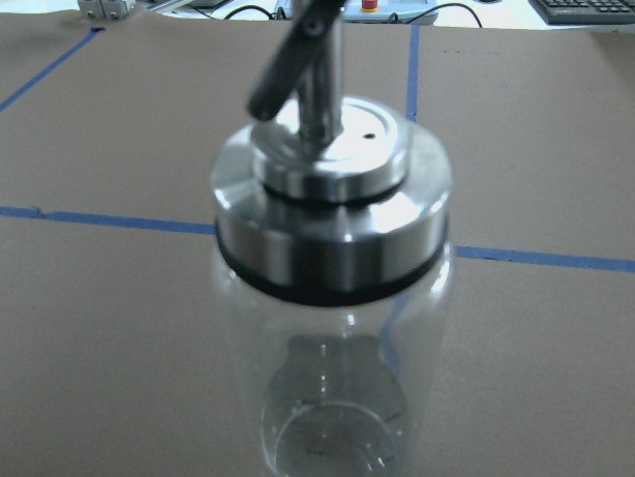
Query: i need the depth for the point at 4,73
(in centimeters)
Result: 52.3 centimeters
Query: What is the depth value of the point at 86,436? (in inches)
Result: 8.9 inches
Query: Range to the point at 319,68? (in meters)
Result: 0.088 meters
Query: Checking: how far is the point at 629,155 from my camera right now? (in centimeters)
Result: 39.0 centimeters
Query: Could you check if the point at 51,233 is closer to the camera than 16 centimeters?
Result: nope
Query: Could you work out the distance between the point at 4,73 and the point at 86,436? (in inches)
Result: 18.4 inches
